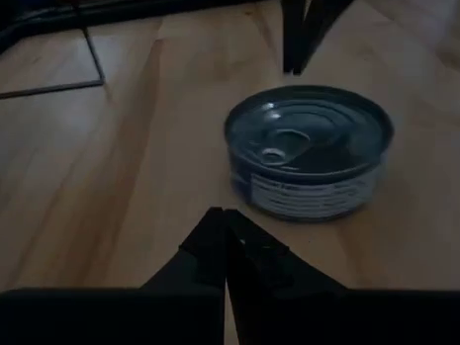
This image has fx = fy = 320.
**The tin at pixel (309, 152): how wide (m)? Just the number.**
0.072

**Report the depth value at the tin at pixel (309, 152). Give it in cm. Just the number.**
15.4

